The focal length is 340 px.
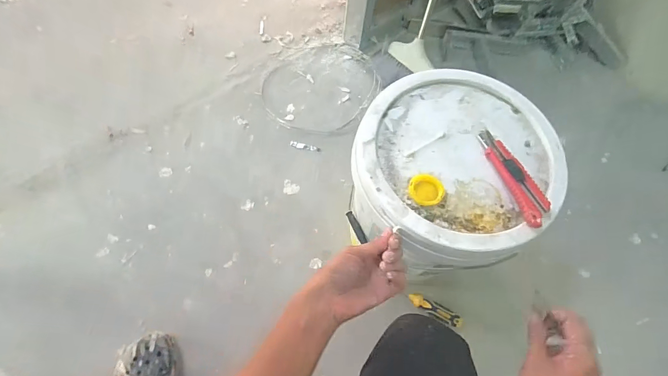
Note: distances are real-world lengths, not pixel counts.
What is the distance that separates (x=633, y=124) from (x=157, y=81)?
4.307 ft

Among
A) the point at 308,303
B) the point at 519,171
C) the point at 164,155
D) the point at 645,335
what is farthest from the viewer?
the point at 645,335

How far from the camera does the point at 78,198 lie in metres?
0.77

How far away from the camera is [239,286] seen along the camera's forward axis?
738 millimetres

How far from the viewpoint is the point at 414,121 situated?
505 mm

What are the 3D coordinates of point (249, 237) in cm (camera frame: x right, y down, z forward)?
(-19.7, 11.5, 78.7)

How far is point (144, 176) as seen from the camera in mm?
815

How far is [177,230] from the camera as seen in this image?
2.553ft

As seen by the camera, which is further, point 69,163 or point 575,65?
point 575,65

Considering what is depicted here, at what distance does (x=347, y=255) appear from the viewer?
419 millimetres

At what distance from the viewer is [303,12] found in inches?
43.41

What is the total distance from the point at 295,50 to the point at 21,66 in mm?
722

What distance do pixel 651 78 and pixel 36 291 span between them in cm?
165.9

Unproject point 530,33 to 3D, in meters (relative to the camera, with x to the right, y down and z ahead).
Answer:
(0.573, -0.449, 1.023)

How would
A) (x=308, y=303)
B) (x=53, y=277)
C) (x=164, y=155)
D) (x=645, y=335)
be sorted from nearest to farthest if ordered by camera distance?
(x=308, y=303)
(x=53, y=277)
(x=164, y=155)
(x=645, y=335)

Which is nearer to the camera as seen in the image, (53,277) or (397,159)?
(397,159)

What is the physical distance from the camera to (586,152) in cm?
92.0

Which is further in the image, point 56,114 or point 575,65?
point 575,65

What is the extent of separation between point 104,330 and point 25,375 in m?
0.16

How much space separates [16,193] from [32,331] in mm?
363

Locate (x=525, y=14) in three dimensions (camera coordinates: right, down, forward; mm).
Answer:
(545, -493, 1001)

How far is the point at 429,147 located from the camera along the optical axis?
48.6cm

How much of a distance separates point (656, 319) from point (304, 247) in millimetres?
1003
